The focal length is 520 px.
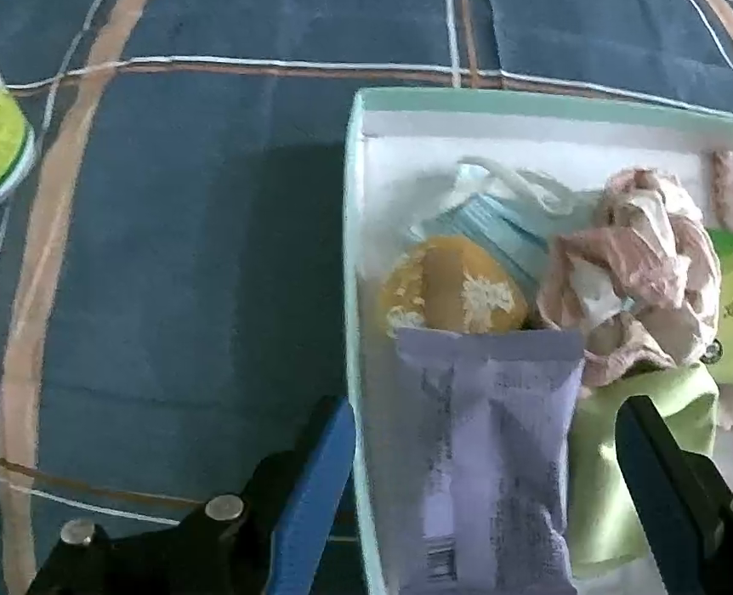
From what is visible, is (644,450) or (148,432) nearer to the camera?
(644,450)

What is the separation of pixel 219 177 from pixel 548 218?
144 millimetres

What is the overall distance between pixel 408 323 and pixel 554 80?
165 millimetres

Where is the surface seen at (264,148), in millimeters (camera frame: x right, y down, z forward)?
(-49, -68, 233)

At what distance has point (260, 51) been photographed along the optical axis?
0.255 m

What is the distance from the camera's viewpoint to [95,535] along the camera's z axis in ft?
0.249

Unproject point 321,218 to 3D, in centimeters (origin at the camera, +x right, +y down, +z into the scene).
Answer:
(-2.0, -3.3, 22.1)

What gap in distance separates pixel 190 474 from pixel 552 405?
5.26 inches

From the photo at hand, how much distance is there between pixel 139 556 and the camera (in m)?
0.077

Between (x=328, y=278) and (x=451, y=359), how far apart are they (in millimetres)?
67

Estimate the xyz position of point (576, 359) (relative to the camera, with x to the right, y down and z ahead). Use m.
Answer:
(0.066, 0.020, 0.156)

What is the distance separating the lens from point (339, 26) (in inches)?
10.35

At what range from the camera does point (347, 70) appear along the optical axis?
9.86 inches

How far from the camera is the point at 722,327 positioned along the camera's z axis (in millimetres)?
168

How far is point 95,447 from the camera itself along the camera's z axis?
0.609 feet

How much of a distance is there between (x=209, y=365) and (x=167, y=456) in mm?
40

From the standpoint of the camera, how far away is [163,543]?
0.079 meters

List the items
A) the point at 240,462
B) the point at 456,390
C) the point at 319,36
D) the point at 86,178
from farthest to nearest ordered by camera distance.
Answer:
the point at 319,36 → the point at 86,178 → the point at 240,462 → the point at 456,390

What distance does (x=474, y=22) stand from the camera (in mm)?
267

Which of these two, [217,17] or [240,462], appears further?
[217,17]

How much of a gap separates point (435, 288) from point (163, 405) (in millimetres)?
115

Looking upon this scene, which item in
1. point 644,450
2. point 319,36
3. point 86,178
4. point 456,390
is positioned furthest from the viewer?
point 319,36

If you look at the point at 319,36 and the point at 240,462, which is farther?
the point at 319,36
